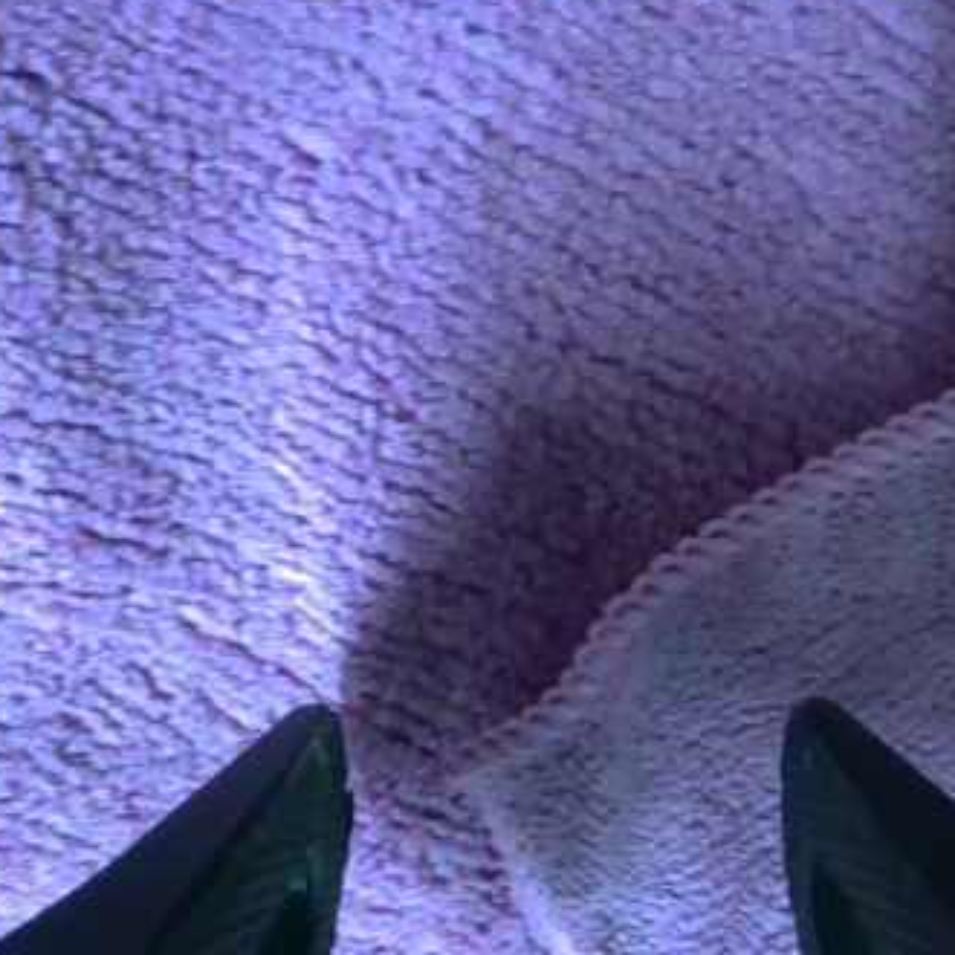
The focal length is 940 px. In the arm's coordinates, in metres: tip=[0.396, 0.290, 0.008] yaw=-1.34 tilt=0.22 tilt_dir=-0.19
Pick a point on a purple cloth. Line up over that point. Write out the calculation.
Purple cloth: at (276, 270)
Spot straight below the gripper: (539, 695)
Error right in the picture ≈ -0.027 m
Error up in the picture ≈ 0.050 m
Picture right, in the arm's axes = (cos(yaw), sin(yaw)) = (cos(-1.34), sin(-1.34)) = (0.229, -0.973)
Picture up, in the arm's axes = (-sin(yaw), cos(yaw)) = (0.973, 0.229)
Move = error right * picture right + error up * picture up = -0.027 * (0.229, -0.973) + 0.050 * (0.973, 0.229) = (0.042, 0.038) m
Goal = tip + move = (0.396, 0.290) + (0.042, 0.038) = (0.438, 0.328) m
Distance to move = sqrt(0.042^2 + 0.038^2) = 0.057 m
Lined up to begin with (within 0.02 m)? 0.057 >= 0.02, so no
